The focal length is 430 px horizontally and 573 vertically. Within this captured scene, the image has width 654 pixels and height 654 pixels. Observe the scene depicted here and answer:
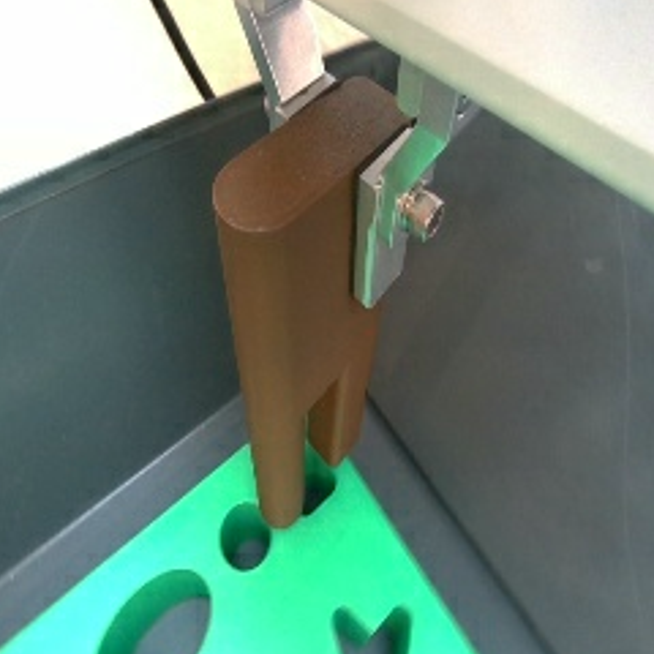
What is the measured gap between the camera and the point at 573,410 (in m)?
0.244

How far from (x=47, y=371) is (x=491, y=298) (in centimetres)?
25.7

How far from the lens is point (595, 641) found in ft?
0.770

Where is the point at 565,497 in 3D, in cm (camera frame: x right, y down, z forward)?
(13.7, 7.4, 24.5)

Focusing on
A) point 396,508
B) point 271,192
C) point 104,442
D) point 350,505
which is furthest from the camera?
point 396,508

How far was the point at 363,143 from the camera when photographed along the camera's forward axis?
11.6cm

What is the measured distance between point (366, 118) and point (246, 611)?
0.175m

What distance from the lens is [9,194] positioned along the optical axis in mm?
180

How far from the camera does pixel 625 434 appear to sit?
0.755ft

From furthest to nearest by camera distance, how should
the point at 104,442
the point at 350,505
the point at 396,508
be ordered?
the point at 396,508, the point at 104,442, the point at 350,505

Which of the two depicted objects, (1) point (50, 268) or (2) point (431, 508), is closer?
(1) point (50, 268)

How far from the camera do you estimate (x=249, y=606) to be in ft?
0.666

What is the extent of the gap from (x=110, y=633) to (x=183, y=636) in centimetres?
4.8

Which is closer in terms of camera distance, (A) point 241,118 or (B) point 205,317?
(A) point 241,118

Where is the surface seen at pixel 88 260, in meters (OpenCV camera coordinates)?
(-0.119, -0.025, 0.210)

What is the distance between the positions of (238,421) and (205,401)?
0.083 feet

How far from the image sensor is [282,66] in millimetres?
120

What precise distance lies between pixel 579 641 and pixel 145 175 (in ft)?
0.995

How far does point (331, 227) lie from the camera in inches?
4.52

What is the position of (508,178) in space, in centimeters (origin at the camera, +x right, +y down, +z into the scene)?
(11.3, -6.9, 26.7)

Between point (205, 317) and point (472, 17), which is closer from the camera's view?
point (472, 17)

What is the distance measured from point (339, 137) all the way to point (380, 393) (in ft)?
0.697

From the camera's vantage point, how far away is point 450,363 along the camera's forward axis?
0.283 metres
